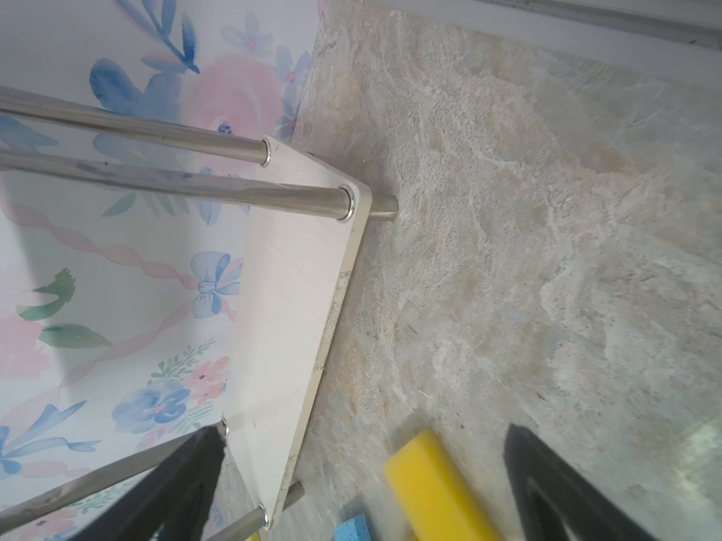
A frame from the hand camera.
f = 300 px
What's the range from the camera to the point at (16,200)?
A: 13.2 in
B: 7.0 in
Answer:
A: 13.2 in
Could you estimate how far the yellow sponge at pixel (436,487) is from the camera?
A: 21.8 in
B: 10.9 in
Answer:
B: 10.9 in
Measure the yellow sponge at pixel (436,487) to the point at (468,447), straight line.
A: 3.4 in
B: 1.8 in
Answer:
B: 1.8 in
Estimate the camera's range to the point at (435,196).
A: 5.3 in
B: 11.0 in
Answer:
B: 11.0 in
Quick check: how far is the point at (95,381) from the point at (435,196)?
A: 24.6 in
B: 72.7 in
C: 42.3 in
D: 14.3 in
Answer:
A: 24.6 in
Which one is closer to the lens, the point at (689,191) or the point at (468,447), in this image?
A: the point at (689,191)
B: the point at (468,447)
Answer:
A: the point at (689,191)
